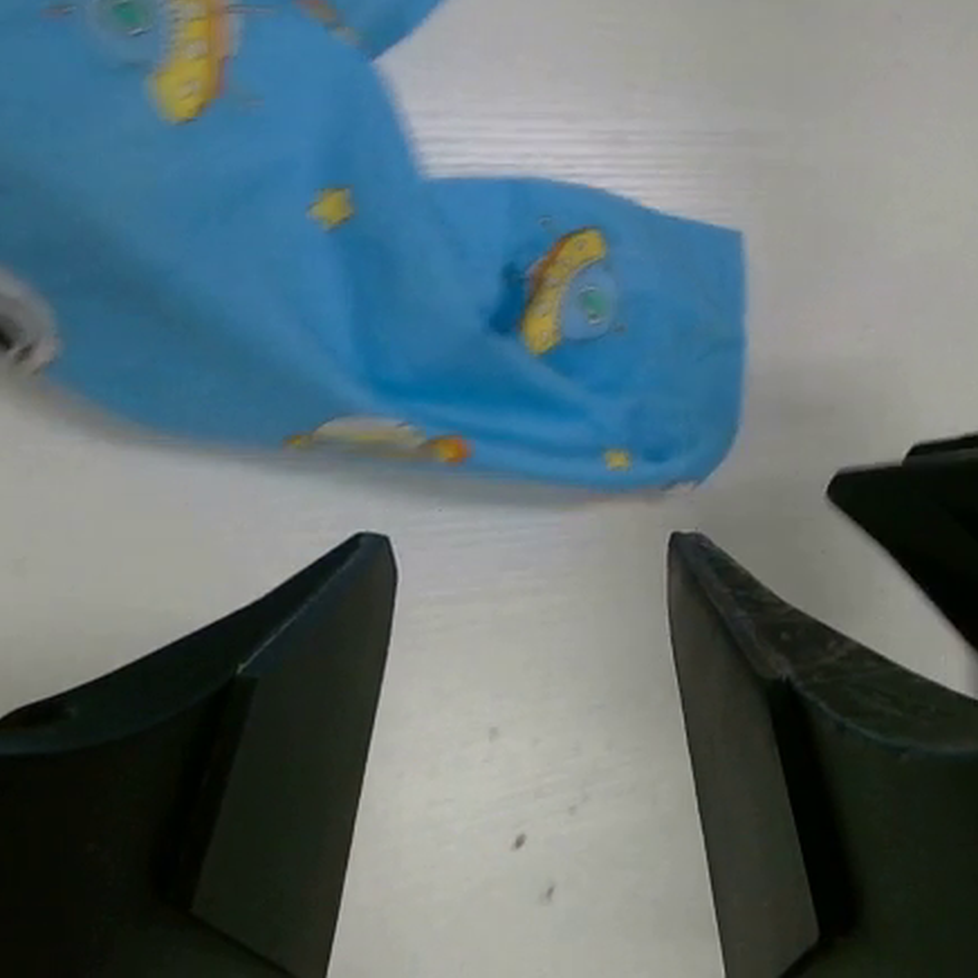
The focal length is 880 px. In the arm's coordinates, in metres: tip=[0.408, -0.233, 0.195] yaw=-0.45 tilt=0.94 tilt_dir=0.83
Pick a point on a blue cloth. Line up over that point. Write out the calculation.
Blue cloth: at (115, 115)
Where the gripper would land: (359, 493)
Gap right in the image ≈ -0.073 m
Gap up in the image ≈ 0.106 m
Image right, in the arm's axes = (cos(yaw), sin(yaw)) = (cos(-0.45), sin(-0.45)) = (0.900, -0.435)
Image up, in the arm's axes = (-sin(yaw), cos(yaw)) = (0.435, 0.900)
Move = gap right * image right + gap up * image up = -0.073 * (0.900, -0.435) + 0.106 * (0.435, 0.900) = (-0.020, 0.127) m
New position = tip + move = (0.408, -0.233) + (-0.020, 0.127) = (0.388, -0.106) m
Length of the move = sqrt((-0.020)^2 + 0.127^2) = 0.129 m
Lined up before moving (within 0.02 m)? 0.129 >= 0.02, so no
